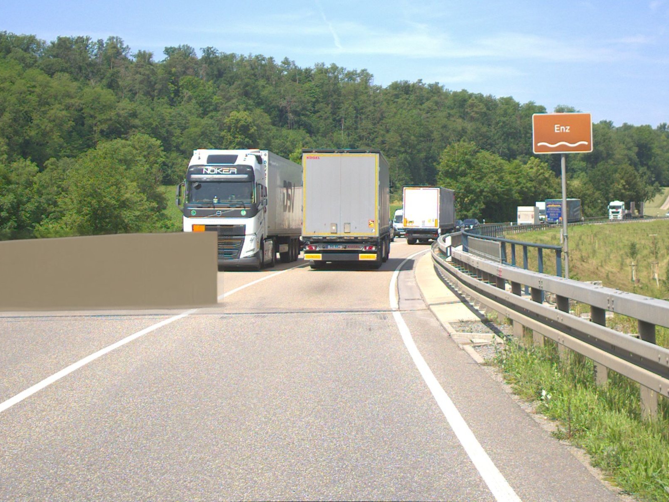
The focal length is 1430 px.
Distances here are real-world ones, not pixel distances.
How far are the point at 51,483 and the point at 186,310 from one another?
1702 centimetres

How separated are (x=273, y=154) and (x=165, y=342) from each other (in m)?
31.3

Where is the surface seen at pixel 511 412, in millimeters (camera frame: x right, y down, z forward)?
(1440, 1306, 11657)

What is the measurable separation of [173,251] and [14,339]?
32774 millimetres

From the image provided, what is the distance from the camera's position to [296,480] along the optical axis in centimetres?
857

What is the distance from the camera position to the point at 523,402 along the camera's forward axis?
12.3 m

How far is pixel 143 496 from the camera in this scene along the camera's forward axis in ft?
26.2

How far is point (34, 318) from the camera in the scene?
22534mm

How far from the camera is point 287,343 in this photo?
1825cm

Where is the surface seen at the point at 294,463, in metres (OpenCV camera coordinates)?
(-0.25, 1.35, 9.17)

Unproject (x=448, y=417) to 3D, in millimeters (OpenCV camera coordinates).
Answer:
(903, 1303, 11326)

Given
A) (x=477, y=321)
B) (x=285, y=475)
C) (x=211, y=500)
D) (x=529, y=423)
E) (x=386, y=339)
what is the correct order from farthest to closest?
(x=477, y=321) → (x=386, y=339) → (x=529, y=423) → (x=285, y=475) → (x=211, y=500)

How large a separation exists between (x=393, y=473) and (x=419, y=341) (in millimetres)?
9987

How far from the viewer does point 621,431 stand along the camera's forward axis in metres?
9.88

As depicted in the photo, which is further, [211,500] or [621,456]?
[621,456]

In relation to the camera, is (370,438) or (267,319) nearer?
(370,438)

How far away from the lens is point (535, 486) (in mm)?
8435

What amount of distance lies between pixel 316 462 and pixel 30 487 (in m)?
1.86

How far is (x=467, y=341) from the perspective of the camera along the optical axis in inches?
747

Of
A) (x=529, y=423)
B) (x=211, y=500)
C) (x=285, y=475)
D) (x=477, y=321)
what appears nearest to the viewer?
(x=211, y=500)

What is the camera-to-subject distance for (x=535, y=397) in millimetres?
12629

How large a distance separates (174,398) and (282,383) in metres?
1.42

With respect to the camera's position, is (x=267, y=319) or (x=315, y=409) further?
(x=267, y=319)
